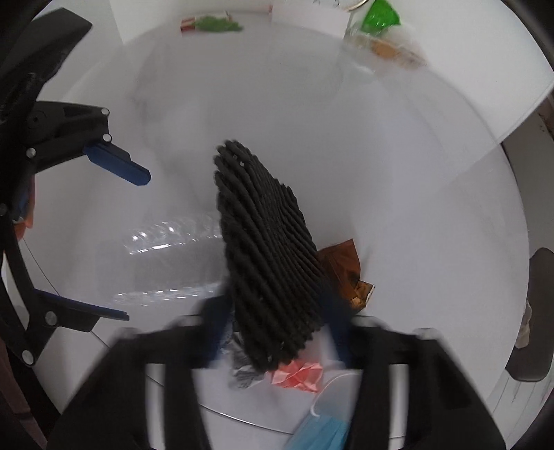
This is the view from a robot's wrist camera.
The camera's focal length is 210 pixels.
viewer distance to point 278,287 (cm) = 10
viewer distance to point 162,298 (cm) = 17
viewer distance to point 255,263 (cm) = 10
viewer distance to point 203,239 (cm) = 19
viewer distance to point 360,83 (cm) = 28
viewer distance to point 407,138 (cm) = 25
